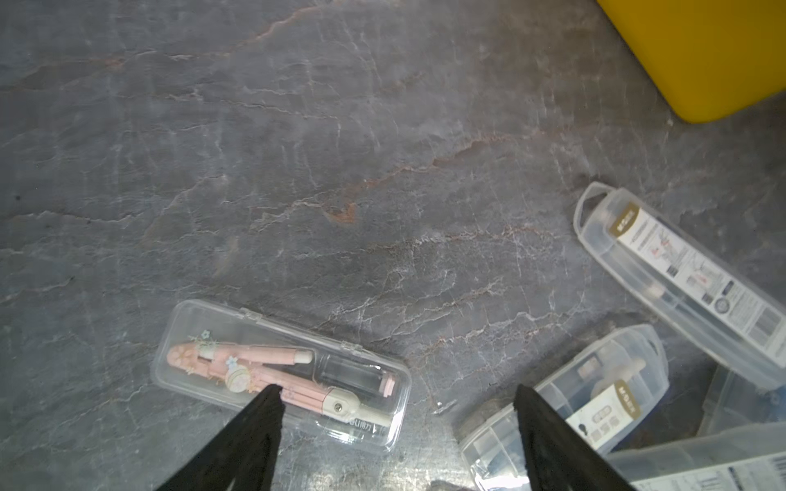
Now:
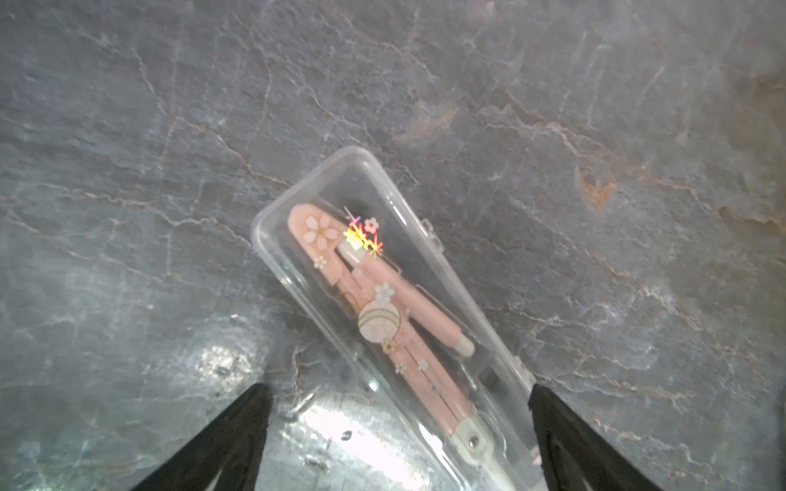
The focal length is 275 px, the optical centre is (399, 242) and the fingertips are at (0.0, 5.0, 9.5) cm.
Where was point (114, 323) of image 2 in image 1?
[123, 472]
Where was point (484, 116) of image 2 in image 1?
[254, 228]
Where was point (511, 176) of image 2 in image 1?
[288, 245]
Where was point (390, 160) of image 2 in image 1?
[217, 288]
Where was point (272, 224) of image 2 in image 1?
[162, 368]
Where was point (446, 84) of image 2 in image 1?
[224, 229]
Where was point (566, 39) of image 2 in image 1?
[274, 158]
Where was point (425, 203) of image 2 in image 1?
[249, 295]
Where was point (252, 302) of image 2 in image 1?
[187, 413]
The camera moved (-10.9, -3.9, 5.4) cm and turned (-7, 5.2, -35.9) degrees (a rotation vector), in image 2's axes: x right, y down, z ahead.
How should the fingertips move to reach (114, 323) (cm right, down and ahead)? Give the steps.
Same point in image 1: (123, 472)
Lens distortion: small, but non-square pixels can throw off triangulation
Depth by eye ≈ 8.8 cm
Right of the camera ≈ -9.1 cm
Down from the camera ≈ 2.4 cm
Offset = (right, down, depth) − fingertips = (-9.1, 2.4, 8.8) − (0.0, 5.0, 9.5) = (-9.1, -2.6, -0.7) cm
Would closing now pinch that exact spot? no
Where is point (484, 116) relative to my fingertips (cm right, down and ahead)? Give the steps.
Same point in image 1: (254, 228)
Lens distortion: small
Without the rotation = (254, 228) rotated by (7, -5.2, 35.9) degrees = (267, 96)
Shift in x = 267 − 484 = -217 px
Pixels from centre = 267 − 399 = -132 px
Depth = (focal length × move right − pixels from centre × move ahead) ÷ shift = (275 × (-10.9) − (-132) × 5.4) ÷ (-217) = (-2997.5 − (-712.8)) ÷ (-217) = -2284.7 ÷ (-217) = 10.5 cm
Right of the camera ≈ 3.3 cm
Down from the camera ≈ -4.6 cm
Offset = (right, down, depth) − fingertips = (3.3, -4.6, 10.5) − (0.0, 5.0, 9.5) = (3.3, -9.6, 1.0) cm
Would closing now pinch that exact spot? no
